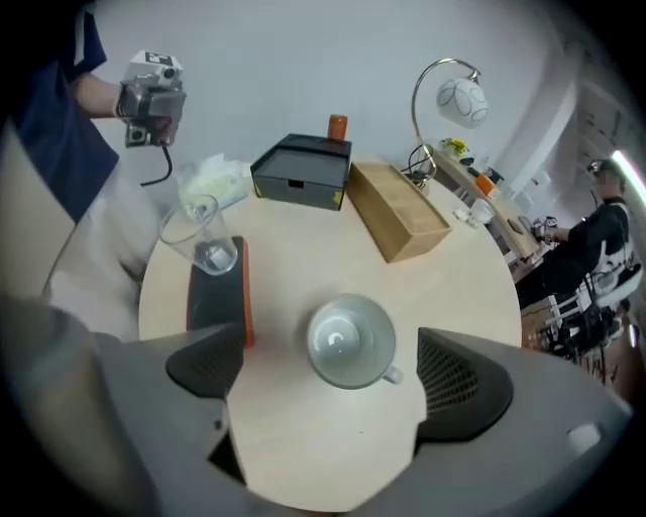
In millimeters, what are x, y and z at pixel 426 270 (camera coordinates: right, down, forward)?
(217, 29, 287)

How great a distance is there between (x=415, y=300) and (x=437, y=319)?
5.2cm

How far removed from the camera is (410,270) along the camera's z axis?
285 millimetres

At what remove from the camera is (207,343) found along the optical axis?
0.161ft

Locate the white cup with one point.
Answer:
[349,341]

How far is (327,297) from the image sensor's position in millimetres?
244

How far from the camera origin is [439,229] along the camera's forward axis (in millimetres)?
247

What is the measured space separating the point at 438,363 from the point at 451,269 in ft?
1.10

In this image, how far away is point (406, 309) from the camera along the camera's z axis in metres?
0.23

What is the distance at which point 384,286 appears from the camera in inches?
10.30

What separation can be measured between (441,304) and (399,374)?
152 millimetres

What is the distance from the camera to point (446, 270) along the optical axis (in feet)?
0.94

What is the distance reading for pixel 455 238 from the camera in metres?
0.36

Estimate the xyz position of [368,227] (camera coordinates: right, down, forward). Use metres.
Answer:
(0.101, -0.065, 0.331)
